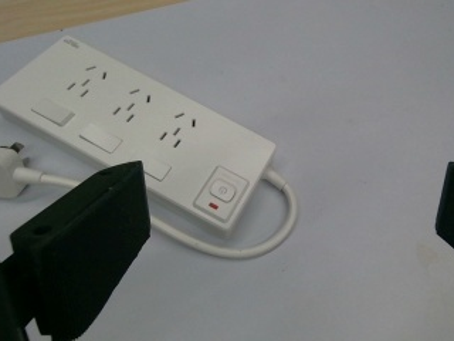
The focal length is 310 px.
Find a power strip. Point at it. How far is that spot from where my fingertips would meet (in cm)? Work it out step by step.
Where the fingertips would meet: pixel (299, 176), depth: about 11.2 cm
Power strip: pixel (77, 95), depth: about 24.7 cm
Ahead = object depth - fingertip depth = 24.7 - 11.2 = 13.5 cm
Right of the fingertips: about -16.7 cm
Down from the fingertips: about -6.2 cm
Straight-line distance = sqrt(ahead^2 + right^2 + down^2) = sqrt(13.5^2 + (-16.7)^2 + (-6.2)^2) = 22.4 cm
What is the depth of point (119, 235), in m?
0.077
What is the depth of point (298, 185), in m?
0.272
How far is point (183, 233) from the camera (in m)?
0.228
